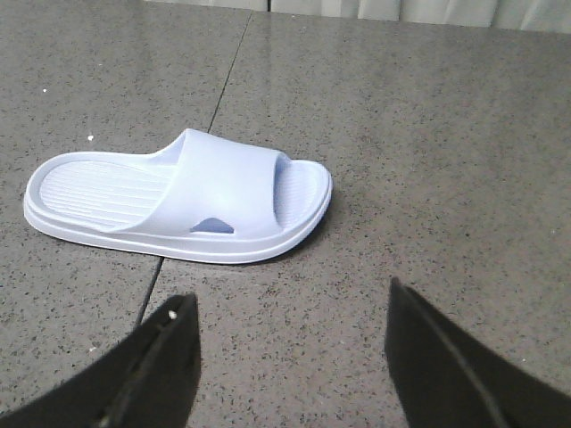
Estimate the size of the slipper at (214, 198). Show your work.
Real span ≈ 22.8 cm
Endpoints: (35, 171), (322, 215)
Span in the image = √((322 - 35)² + (215 - 171)²) = 290 px
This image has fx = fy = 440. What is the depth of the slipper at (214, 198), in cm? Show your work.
Depth = focal length × real span / span in the image = 440 × 22.8 / 290 = 34.6 cm
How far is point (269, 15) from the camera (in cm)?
65.0
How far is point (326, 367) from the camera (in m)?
0.276
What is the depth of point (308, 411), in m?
0.258
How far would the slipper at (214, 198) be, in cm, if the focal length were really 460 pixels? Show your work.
Depth = focal length × real span / span in the image = 460 × 22.8 / 290 = 36.2 cm
